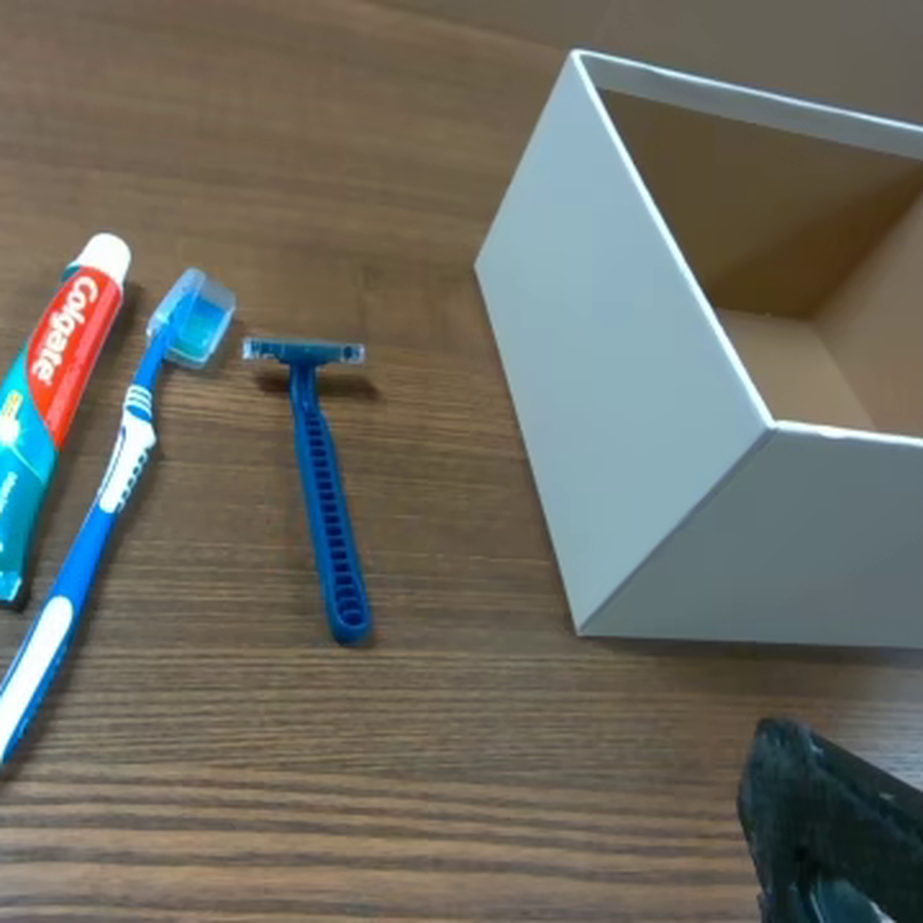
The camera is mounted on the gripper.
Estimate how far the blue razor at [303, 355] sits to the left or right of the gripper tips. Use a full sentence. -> To line the gripper up with the blue razor at [303, 355], it needs to move 1.6 cm to the left.
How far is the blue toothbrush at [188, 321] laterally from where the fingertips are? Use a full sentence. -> The side offset from the fingertips to the blue toothbrush at [188, 321] works out to 5.7 cm to the left.
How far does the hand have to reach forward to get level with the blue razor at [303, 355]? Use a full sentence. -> Depth-wise, along the approach, the blue razor at [303, 355] lies in front of the fingers by 21.0 cm.
